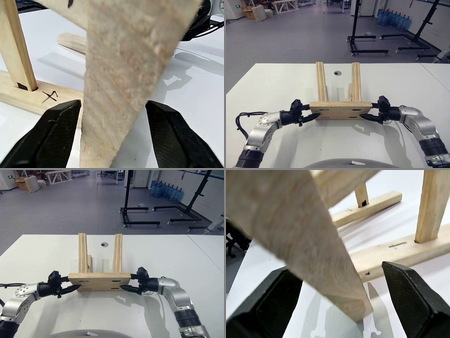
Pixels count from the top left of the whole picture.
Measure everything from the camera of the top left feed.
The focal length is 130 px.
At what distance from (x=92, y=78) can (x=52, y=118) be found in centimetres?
2.8

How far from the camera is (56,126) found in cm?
6.3

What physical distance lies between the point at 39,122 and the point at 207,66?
15.39 inches

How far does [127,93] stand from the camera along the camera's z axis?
6.4 cm

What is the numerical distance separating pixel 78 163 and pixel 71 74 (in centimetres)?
15.5

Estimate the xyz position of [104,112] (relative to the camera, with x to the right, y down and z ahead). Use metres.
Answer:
(-0.004, 0.017, 0.075)

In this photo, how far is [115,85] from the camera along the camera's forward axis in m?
0.07

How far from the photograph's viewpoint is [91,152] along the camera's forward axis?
0.317 feet

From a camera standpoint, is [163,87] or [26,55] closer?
[26,55]

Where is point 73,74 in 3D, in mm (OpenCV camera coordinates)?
(-69, -16, 241)

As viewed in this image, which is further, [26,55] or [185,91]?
[185,91]

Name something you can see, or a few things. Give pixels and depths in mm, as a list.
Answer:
- crossbar [13, 45]: 118 mm

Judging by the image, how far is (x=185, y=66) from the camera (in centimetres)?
31.7

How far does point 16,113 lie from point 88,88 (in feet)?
0.44

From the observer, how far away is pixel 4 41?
119 millimetres

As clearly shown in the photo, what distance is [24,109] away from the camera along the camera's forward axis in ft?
0.53

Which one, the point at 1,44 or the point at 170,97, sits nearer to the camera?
the point at 1,44

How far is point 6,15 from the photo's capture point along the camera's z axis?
105 mm
